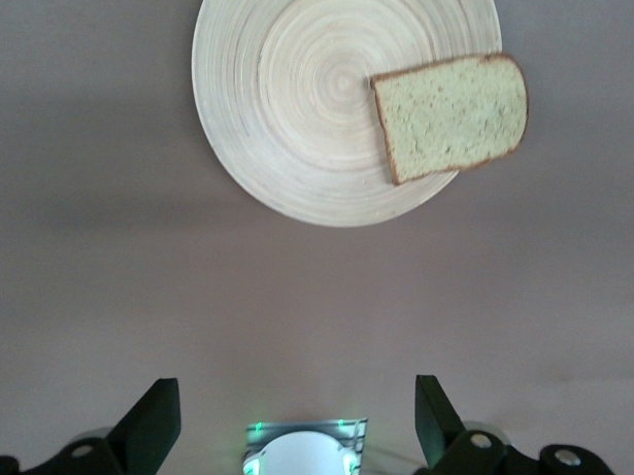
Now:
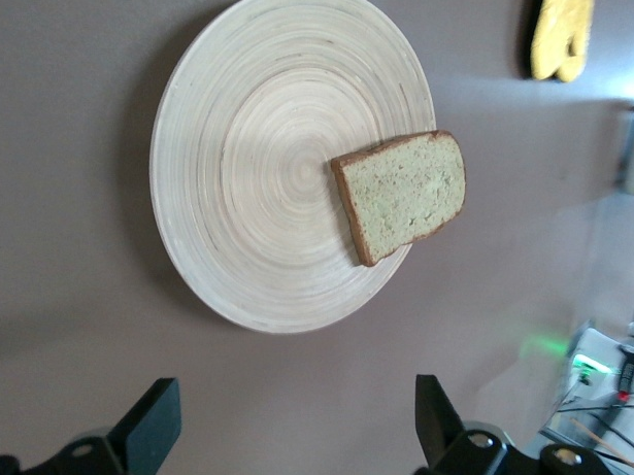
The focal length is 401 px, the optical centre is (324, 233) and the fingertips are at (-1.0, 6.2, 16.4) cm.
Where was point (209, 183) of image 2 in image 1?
[246, 81]
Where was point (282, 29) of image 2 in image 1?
out of view
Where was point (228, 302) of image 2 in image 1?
[250, 178]
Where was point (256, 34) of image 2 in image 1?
out of view
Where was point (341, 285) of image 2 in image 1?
[368, 197]
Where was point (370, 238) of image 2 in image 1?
[398, 157]
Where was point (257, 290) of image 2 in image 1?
[280, 176]
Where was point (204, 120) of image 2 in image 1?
[241, 27]
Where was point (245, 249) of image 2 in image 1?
[276, 142]
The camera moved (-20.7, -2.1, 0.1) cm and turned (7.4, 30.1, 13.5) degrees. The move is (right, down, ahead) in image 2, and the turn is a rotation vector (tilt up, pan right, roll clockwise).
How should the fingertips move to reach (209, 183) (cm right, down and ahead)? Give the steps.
Match in image 1: (246, 81)
Lens distortion: small
Without the rotation = (246, 81) rotated by (-7.4, -30.1, -13.5) degrees = (-56, 158)
Shift in x = -56 − 209 = -265 px
Pixels from centre = -56 − 324 = -380 px
Depth = (focal length × move right − pixels from centre × move ahead) / shift = (401 × (-20.7) − (-380) × 0.1) / (-265) = (-8300.7 − (-38)) / (-265) = -8262.7 / (-265) = 31.2 cm
Right of the camera = (x − centre x) × depth / focal length = (209 − 324) × 31.2 / 401 = -8.9 cm
Down from the camera = (y − centre y) × depth / focal length = (183 − 233) × 31.2 / 401 = -3.9 cm
From the fingertips = (right, down, depth) − fingertips = (-8.9, -3.9, 31.2) − (-1.0, 6.2, 16.4) = (-7.9, -10.1, 14.8) cm
Between the fingers? no
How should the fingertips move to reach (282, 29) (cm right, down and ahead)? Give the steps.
Match in image 1: out of view, so can't triangulate
Depth ≈ 30.9 cm
Right of the camera ≈ -3.3 cm
Down from the camera ≈ -15.9 cm
From the fingertips = (right, down, depth) − fingertips = (-3.3, -15.9, 30.9) − (-1.0, 6.2, 16.4) = (-2.3, -22.1, 14.5) cm
Between the fingers? no
